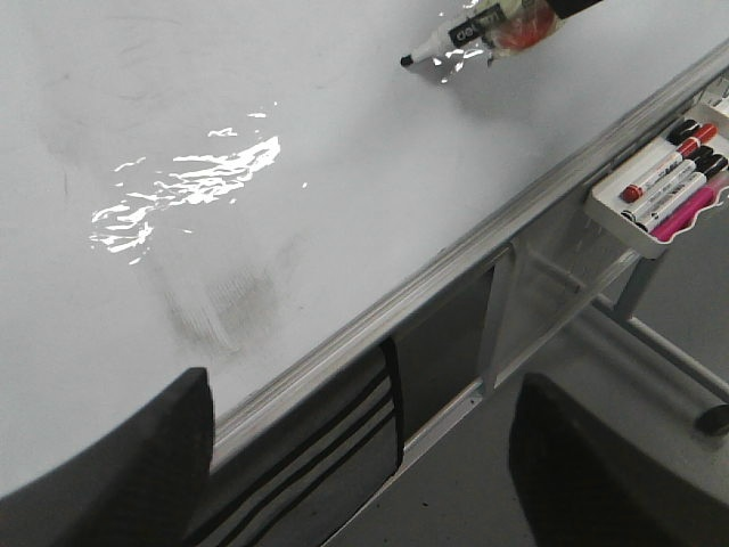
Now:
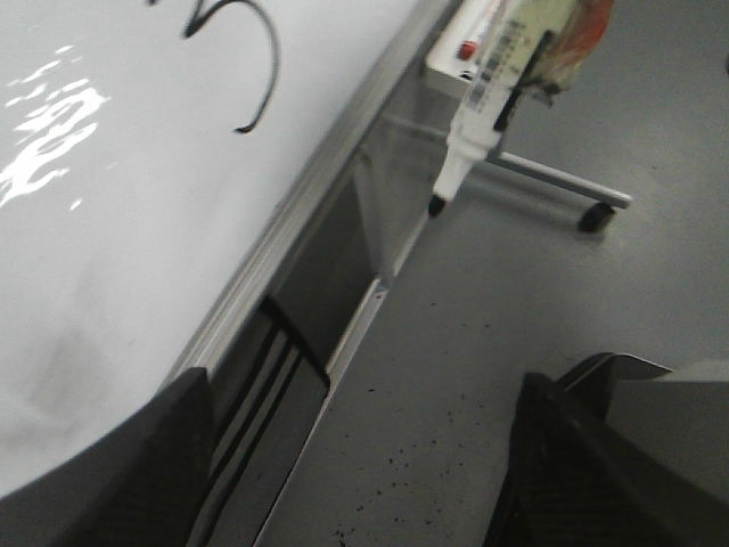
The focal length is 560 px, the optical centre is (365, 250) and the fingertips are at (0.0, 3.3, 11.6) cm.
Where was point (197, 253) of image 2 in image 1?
[371, 260]
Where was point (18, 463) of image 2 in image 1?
[190, 359]
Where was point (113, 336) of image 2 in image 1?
[291, 297]
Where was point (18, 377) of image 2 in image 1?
[219, 294]
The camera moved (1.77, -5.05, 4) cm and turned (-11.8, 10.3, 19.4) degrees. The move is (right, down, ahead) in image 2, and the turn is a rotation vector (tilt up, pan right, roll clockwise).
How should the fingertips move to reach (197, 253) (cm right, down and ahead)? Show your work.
Same point in image 1: (371, 260)
Lens distortion: small
Without the rotation = (371, 260) rotated by (11.8, -10.3, -19.4) degrees = (253, 159)
Disparity in y = 159 - 253 = -94 px
Pixels from centre = 159 - 250 = -91 px
Depth = (focal length × move down - pixels from centre × move ahead) / disparity = (560 × (-5.05) - (-91) × 4) / (-94) = (-2828 - (-364)) / (-94) = -2464 / (-94) = 26.2 cm
Right of the camera = (x - centre x) × depth / focal length = (197 - 365) × 26.2 / 560 = -7.9 cm
Down from the camera = (y - centre y) × depth / focal length = (253 - 250) × 26.2 / 560 = 0.1 cm
From the fingertips = (right, down, depth) - fingertips = (-7.9, 0.1, 26.2) - (0.0, 3.3, 11.6) = (-7.9, -3.2, 14.6) cm
If I closed now, would that point be between the fingertips? no
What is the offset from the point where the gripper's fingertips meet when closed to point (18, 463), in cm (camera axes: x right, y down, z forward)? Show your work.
Same point in image 1: (190, 359)
Lens distortion: small
Without the rotation = (190, 359) rotated by (11.8, -10.3, -19.4) degrees = (111, 319)
Disparity in y = 319 - 463 = -144 px
Pixels from centre = 319 - 250 = 69 px
Depth = (focal length × move down - pixels from centre × move ahead) / disparity = (560 × (-5.05) - 69 × 4) / (-144) = (-2828 - 276) / (-144) = -3104 / (-144) = 21.6 cm
Right of the camera ≈ -13.2 cm
Down from the camera ≈ 8.1 cm
From the fingertips = (right, down, depth) - fingertips = (-13.2, 8.1, 21.6) - (0.0, 3.3, 11.6) = (-13.2, 4.8, 10.0) cm
If I closed now, would that point be between the fingertips? no
